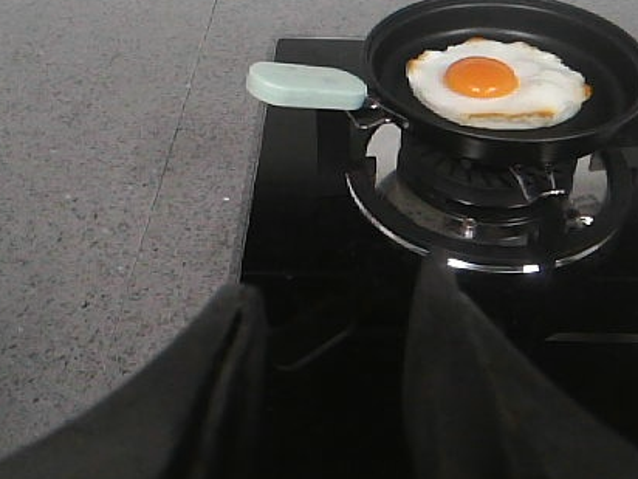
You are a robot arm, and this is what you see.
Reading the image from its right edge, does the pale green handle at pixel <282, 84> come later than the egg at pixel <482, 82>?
Yes.
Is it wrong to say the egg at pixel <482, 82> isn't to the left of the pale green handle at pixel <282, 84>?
No.
